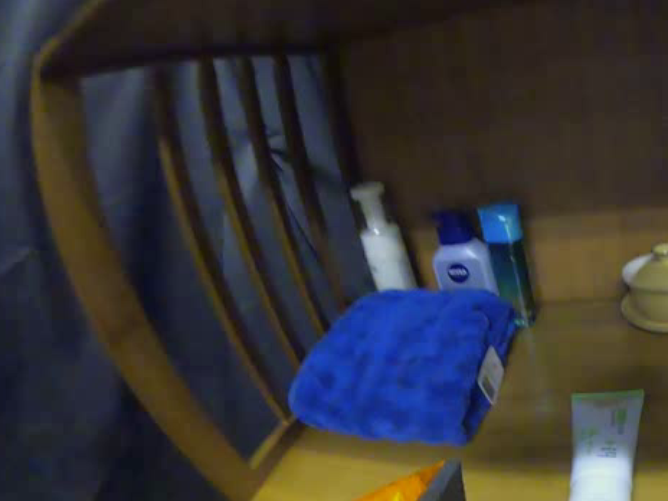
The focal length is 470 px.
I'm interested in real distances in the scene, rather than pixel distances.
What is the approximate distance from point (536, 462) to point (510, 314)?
0.190m

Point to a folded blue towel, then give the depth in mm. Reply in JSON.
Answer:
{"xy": [405, 366], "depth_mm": 366}

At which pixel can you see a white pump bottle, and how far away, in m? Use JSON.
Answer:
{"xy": [383, 236], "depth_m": 0.525}

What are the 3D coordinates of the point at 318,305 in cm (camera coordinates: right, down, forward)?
(-1.7, 6.2, 47.9)

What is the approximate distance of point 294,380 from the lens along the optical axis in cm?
41.6

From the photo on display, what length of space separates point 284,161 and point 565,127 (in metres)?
0.281

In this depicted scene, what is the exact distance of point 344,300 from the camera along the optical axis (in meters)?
0.512

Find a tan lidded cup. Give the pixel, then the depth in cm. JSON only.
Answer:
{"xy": [667, 287], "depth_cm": 32.6}

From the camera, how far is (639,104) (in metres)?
0.359

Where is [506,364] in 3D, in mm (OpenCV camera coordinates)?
(153, 121, 400)

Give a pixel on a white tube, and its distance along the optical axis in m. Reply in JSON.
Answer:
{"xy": [603, 461], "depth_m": 0.222}

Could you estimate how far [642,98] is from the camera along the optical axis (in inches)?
14.00

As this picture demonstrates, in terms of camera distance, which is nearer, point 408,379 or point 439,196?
point 408,379

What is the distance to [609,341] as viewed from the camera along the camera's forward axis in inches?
14.77

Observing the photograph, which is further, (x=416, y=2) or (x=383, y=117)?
(x=383, y=117)

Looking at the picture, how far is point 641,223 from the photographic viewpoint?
0.403m

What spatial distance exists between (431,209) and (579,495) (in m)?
0.393

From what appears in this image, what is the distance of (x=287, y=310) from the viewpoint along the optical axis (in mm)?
446

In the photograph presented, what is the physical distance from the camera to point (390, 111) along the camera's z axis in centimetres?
51.1

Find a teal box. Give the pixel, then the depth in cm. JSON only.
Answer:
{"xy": [508, 258], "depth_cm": 44.4}

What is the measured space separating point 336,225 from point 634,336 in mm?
339
